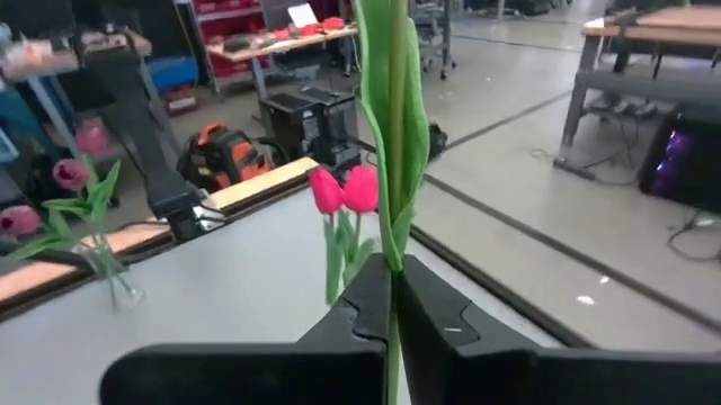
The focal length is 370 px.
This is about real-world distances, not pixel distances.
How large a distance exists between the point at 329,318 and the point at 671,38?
9.069 feet

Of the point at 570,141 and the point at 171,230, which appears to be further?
the point at 570,141

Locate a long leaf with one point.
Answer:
[392,124]

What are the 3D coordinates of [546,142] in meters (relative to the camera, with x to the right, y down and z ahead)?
(1.434, -0.487, 2.815)

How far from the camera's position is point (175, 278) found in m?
0.700

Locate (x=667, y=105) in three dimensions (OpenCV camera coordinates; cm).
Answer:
(209.7, -68.6, 247.9)

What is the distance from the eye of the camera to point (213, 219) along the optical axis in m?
0.813

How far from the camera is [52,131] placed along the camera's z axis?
2.364 metres

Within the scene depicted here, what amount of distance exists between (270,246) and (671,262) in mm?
1959

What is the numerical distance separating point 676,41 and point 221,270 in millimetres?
2655

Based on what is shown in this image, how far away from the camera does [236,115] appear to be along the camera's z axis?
3743 mm

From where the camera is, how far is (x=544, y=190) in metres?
2.313

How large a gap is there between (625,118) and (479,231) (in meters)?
1.455

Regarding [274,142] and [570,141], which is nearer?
[274,142]

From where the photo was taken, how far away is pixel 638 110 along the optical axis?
2.510 meters

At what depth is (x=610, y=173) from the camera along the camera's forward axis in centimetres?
239.6

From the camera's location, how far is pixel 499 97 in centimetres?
363.9

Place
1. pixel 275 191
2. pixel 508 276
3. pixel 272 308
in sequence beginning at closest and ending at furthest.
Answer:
pixel 272 308
pixel 275 191
pixel 508 276
